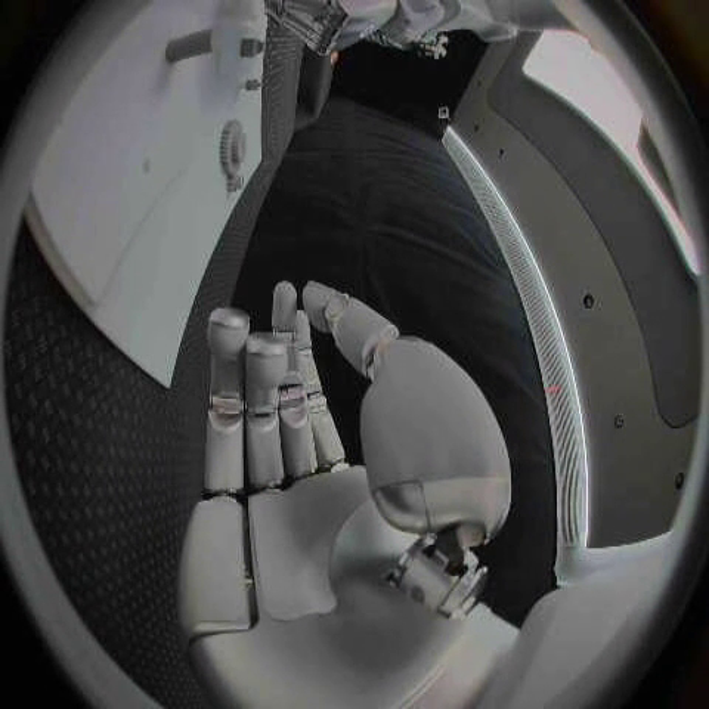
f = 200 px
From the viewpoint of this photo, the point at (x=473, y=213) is 1.61 meters away.
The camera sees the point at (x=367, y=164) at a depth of 1.32 meters.
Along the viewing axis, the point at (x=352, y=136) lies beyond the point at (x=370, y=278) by 0.56 meters.
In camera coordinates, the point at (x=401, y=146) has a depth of 1.69 meters.
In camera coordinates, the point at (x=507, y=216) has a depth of 1.45 meters.
